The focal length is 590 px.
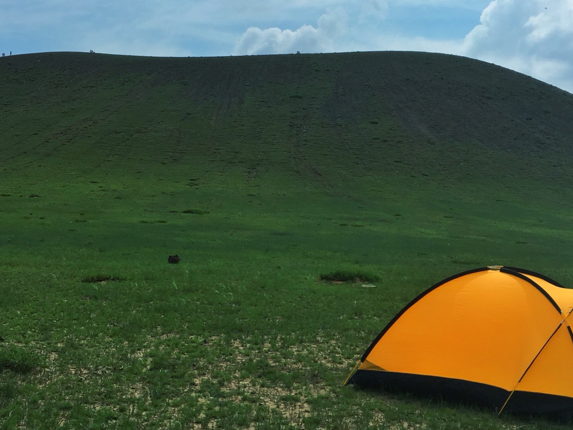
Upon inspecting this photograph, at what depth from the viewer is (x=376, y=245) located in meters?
40.5

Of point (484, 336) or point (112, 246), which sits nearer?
point (484, 336)

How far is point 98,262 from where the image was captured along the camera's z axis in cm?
2847

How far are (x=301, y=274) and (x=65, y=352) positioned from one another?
48.2 ft

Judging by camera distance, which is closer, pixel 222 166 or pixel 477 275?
pixel 477 275

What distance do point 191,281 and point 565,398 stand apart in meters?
15.9

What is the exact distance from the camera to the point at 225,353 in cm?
1578

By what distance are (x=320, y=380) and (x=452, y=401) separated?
2.96 meters

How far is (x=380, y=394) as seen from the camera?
533 inches

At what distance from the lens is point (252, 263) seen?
31.0 m

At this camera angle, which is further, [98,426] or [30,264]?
[30,264]

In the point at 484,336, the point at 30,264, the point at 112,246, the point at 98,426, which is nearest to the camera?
the point at 98,426

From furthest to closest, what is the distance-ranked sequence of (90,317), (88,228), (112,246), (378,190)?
(378,190)
(88,228)
(112,246)
(90,317)

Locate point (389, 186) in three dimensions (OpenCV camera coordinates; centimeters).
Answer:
(1236, -342, 7229)

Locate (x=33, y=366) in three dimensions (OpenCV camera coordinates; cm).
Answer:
(-600, 359, 1378)

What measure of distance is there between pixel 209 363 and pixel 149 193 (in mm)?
48035

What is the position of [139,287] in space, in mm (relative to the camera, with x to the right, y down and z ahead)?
(-5783, 2842, 23086)

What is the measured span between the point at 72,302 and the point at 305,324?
808 centimetres

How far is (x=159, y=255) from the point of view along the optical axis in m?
32.0

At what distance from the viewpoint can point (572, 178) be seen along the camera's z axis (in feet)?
267

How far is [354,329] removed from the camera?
18794 millimetres

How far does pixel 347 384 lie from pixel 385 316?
22.7 ft

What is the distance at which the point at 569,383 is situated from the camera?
12378 millimetres
